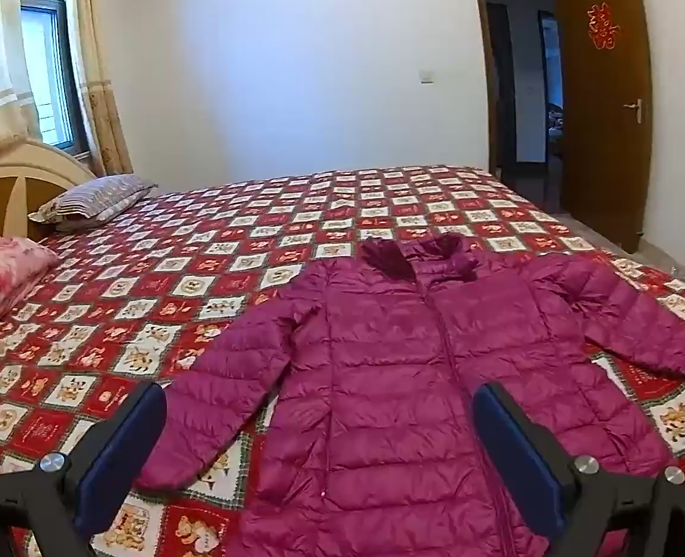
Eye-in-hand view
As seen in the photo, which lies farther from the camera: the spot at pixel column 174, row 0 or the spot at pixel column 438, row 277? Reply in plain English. Between the spot at pixel column 174, row 0 and the spot at pixel column 438, row 277, the one lying at greater depth is the spot at pixel column 174, row 0.
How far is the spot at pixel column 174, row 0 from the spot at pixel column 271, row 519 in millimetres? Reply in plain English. The 3D distance between the spot at pixel column 174, row 0 and the spot at pixel column 271, row 519 comes to 2800 millimetres.
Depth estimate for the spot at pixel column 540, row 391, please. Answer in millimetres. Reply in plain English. In this image, the depth of the spot at pixel column 540, row 391 is roughly 361 millimetres.
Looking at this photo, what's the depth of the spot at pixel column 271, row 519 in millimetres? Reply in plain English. Looking through the camera, the spot at pixel column 271, row 519 is about 267 millimetres away.
